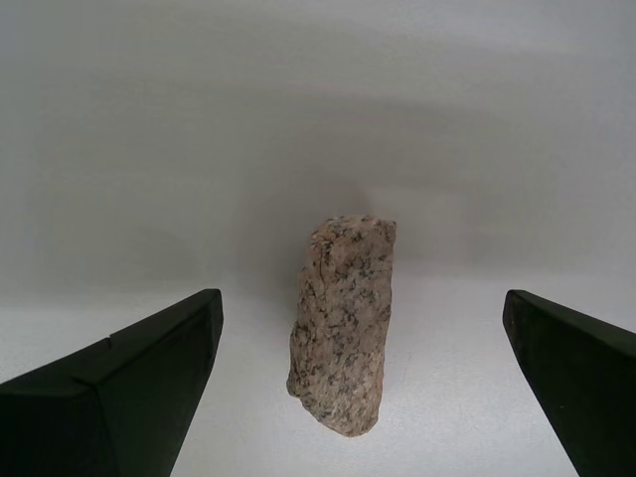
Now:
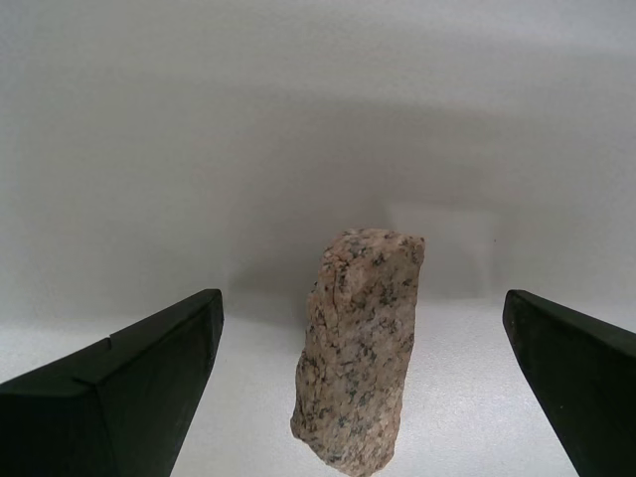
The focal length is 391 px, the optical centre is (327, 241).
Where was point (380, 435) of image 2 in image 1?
[364, 397]
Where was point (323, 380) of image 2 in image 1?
[314, 340]
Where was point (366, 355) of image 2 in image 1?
[349, 320]
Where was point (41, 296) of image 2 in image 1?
[53, 289]
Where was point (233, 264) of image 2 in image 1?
[229, 255]
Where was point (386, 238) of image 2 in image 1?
[363, 220]
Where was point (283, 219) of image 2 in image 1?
[274, 213]
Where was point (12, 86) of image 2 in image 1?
[29, 100]
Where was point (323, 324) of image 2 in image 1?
[312, 294]
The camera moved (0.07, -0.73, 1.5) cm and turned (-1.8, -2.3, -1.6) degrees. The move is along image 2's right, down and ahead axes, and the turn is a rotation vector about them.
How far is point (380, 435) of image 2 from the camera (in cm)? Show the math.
In image 1: (364, 397)
Lens distortion: small
Without the rotation = (364, 397) rotated by (1.8, 2.3, 1.6) degrees = (375, 385)
Disparity in y = 385 − 435 = -50 px
Pixels from centre = 385 − 241 = 144 px
Depth = (focal length × move down − pixels from centre × move ahead) / disparity = (391 × (-0.73) − 144 × 1.5) / (-50) = (-285.43 − 216) / (-50) = -501.43 / (-50) = 10.0 cm
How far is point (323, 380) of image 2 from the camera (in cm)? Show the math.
In image 1: (314, 340)
Lens distortion: small
Without the rotation = (314, 340) rotated by (1.8, 2.3, 1.6) degrees = (327, 327)
Disparity in y = 327 − 380 = -53 px
Pixels from centre = 327 − 241 = 86 px
Depth = (focal length × move down − pixels from centre × move ahead) / disparity = (391 × (-0.73) − 86 × 1.5) / (-53) = (-285.43 − 129) / (-53) = -414.43 / (-53) = 7.8 cm
